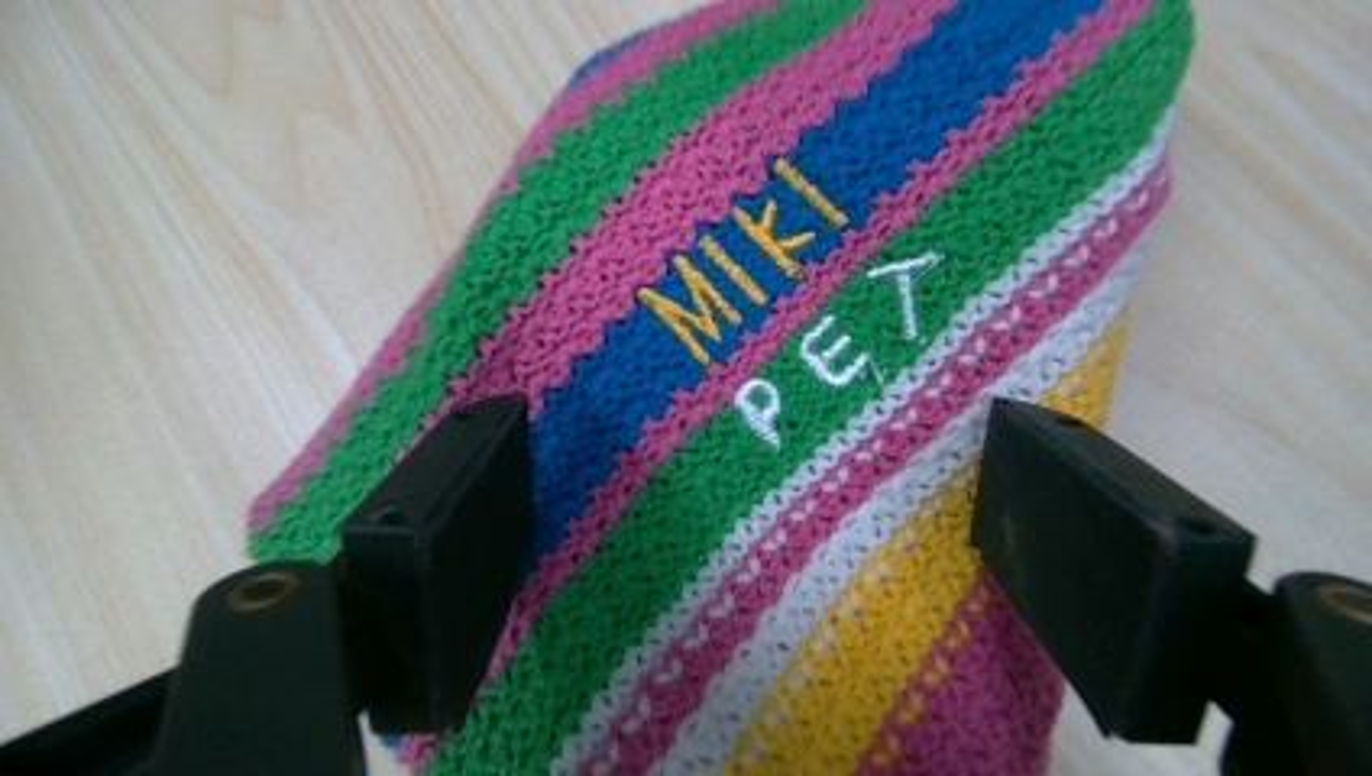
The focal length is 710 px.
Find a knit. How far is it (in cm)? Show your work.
Pixel: (804, 250)
Edge pixels: (354, 386), (1108, 386)
Span in the image = 1108 - 354 = 754 px
Actual span ~ 10.1 cm
Distance from the camera = focal length * actual span / span in the image = 710 * 10.1 / 754 = 9.5 cm
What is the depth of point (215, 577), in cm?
14.9
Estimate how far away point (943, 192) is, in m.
0.102
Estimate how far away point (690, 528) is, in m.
0.091
